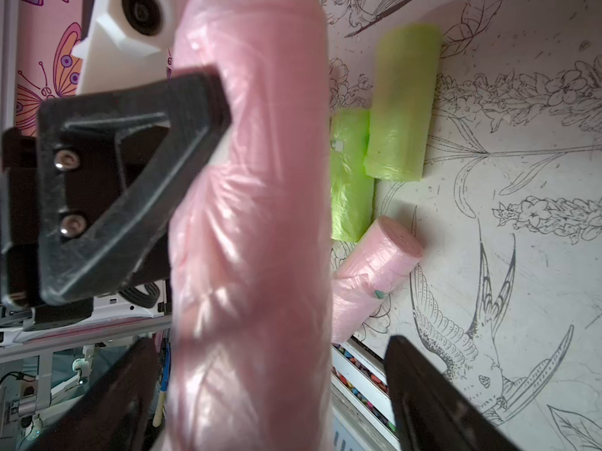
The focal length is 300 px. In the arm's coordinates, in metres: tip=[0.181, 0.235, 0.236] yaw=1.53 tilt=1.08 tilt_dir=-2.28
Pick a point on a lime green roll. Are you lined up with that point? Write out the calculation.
Lime green roll: at (409, 46)
Spot straight below the gripper: (270, 354)
Offset right in the picture ≈ -0.054 m, ignoring height (the point only appears right of the landing spot because of the viewpoint)
Offset up in the picture ≈ 0.187 m
Picture right, in the arm's axes = (cos(yaw), sin(yaw)) = (cos(1.53), sin(1.53)) = (0.041, 0.999)
Picture up, in the arm's axes = (-sin(yaw), cos(yaw)) = (-0.999, 0.041)
Move = offset right · picture right + offset up · picture up = -0.054 · (0.041, 0.999) + 0.187 · (-0.999, 0.041) = (-0.189, -0.046) m
Goal = tip + move = (0.181, 0.235) + (-0.189, -0.046) = (-0.008, 0.189) m
Distance to move = √((-0.189)² + (-0.046)²) = 0.195 m
Lined up (within 0.02 m)? 0.195 ≥ 0.02, so no
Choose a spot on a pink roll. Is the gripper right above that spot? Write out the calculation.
Pink roll: at (386, 256)
Spot straight below the gripper: (270, 354)
Offset right in the picture ≈ -0.084 m, ignoring height (the point only appears right of the landing spot because of the viewpoint)
Offset up in the picture ≈ 0.014 m
Picture right, in the arm's axes = (cos(yaw), sin(yaw)) = (cos(1.53), sin(1.53)) = (0.041, 0.999)
Picture up, in the arm's axes = (-sin(yaw), cos(yaw)) = (-0.999, 0.041)
Move = offset right · picture right + offset up · picture up = -0.084 · (0.041, 0.999) + 0.014 · (-0.999, 0.041) = (-0.017, -0.083) m
Goal = tip + move = (0.181, 0.235) + (-0.017, -0.083) = (0.164, 0.152) m
Distance to move = √((-0.017)² + (-0.083)²) = 0.085 m
Lined up (within 0.02 m)? 0.085 ≥ 0.02, so no
